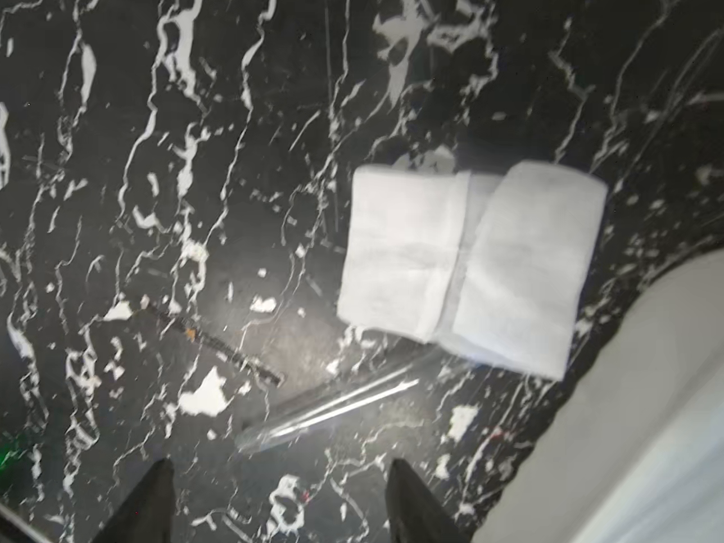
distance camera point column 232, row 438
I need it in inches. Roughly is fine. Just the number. 9
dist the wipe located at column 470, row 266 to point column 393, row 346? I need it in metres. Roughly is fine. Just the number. 0.05
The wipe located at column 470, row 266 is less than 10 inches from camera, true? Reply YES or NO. YES.
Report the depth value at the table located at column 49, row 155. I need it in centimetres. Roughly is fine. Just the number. 18
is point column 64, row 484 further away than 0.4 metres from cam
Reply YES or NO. NO.
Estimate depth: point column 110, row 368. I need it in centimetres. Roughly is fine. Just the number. 22
